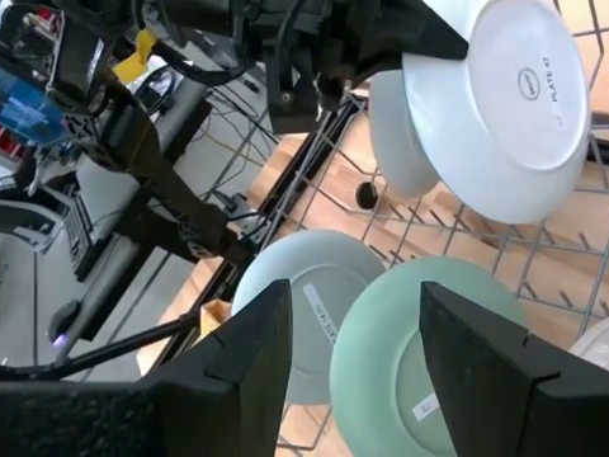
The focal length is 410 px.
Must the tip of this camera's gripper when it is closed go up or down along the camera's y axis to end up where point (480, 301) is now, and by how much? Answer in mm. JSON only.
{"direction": "down", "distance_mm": 40}

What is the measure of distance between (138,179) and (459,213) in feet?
1.384

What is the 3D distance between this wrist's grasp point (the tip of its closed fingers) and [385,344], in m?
0.217

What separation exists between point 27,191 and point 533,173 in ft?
12.714

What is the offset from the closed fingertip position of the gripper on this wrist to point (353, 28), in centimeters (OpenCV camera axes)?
(1.6, -14.7, 15.3)

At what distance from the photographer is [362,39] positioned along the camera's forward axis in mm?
265

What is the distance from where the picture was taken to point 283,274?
425 millimetres

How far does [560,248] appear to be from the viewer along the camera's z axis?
40.6 centimetres

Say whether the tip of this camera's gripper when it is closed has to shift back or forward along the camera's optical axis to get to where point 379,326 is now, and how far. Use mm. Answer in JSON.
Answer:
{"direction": "forward", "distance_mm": 205}

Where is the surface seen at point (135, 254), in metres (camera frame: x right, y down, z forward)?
(-0.423, 0.065, 1.047)

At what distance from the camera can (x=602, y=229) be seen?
1.297 ft

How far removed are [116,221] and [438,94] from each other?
2.925 ft

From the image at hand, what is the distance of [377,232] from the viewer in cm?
61.3

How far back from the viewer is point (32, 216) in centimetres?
337.7

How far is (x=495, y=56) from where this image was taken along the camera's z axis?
0.952 feet

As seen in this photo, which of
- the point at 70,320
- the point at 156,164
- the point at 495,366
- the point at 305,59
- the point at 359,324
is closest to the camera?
the point at 495,366

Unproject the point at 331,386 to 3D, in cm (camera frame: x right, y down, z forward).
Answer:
(2.2, 12.4, 32.2)

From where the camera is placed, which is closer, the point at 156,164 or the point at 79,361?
the point at 156,164

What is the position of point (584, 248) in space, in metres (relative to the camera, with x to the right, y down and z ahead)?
(0.277, 0.019, 0.392)

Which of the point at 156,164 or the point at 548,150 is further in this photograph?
the point at 156,164

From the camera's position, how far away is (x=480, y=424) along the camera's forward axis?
0.239 feet

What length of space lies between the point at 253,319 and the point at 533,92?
12.11 inches

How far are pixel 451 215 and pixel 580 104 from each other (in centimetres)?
23.2

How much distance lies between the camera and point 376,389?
0.304 meters

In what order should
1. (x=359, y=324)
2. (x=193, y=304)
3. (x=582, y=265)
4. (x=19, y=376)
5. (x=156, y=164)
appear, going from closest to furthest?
1. (x=359, y=324)
2. (x=582, y=265)
3. (x=156, y=164)
4. (x=19, y=376)
5. (x=193, y=304)

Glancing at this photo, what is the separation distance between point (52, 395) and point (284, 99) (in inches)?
9.49
